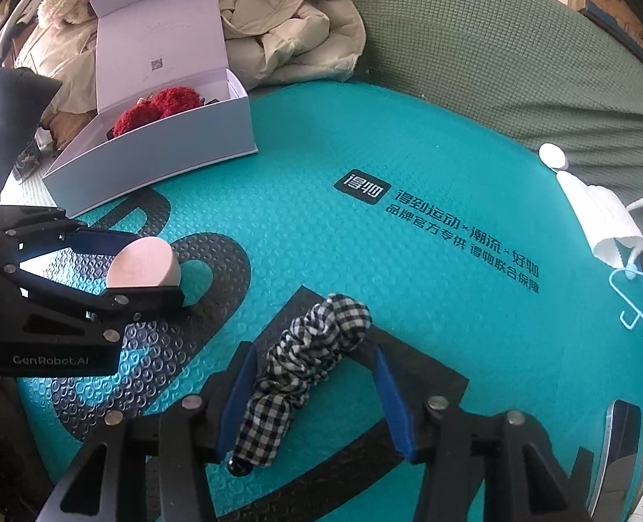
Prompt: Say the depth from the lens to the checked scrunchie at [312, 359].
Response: about 0.119m

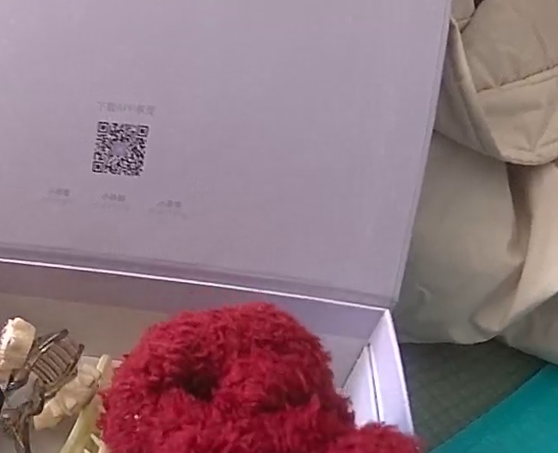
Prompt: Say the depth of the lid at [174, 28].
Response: about 0.184m

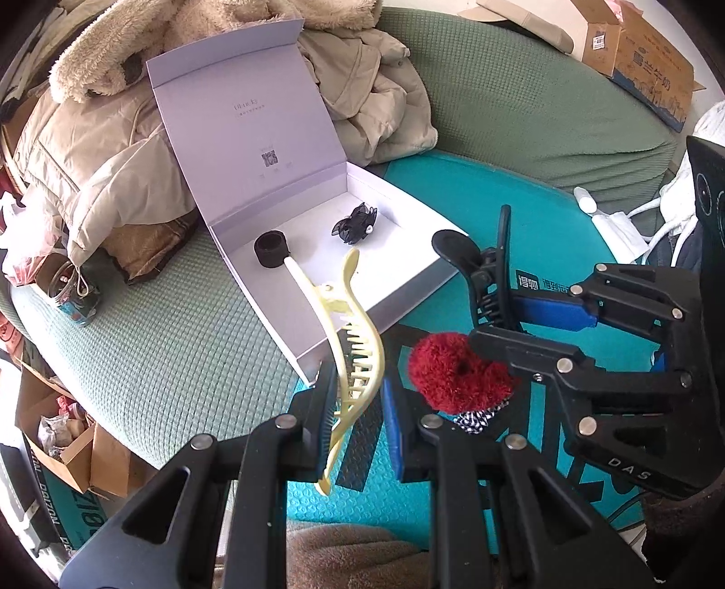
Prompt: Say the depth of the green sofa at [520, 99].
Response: about 0.493m

